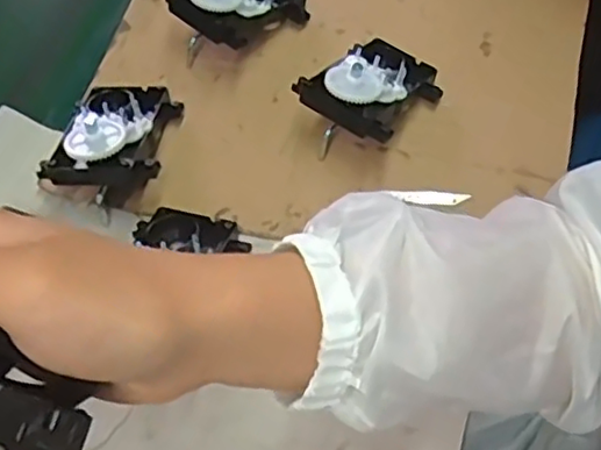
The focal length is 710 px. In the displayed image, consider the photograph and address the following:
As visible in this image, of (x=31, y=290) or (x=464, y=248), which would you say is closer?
(x=31, y=290)

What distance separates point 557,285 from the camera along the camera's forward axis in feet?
1.087

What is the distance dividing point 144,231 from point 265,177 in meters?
0.095

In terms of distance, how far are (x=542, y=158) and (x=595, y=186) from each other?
0.161 m

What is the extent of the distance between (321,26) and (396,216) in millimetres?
333

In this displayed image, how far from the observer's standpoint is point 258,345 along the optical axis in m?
0.279

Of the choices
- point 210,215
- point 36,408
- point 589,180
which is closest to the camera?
point 36,408

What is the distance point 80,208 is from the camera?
540 millimetres

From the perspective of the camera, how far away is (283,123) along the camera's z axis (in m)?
0.559

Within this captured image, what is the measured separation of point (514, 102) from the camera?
55.0 centimetres

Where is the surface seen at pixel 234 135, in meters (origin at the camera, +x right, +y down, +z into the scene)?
(-0.051, -0.070, 0.557)

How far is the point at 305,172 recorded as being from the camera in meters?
0.534

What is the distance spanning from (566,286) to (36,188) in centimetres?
39.3

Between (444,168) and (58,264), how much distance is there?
0.346 meters

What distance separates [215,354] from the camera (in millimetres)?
271

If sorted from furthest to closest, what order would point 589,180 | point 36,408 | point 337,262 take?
point 589,180
point 337,262
point 36,408

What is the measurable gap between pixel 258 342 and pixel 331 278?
0.039 meters

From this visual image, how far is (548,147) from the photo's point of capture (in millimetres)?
523

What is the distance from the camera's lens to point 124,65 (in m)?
0.602

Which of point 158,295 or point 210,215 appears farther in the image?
point 210,215

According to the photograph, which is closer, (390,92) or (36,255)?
(36,255)

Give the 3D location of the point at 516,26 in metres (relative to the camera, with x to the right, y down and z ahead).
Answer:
(0.184, -0.169, 0.587)

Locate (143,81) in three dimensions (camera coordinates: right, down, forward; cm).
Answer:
(-12.9, -11.8, 59.4)
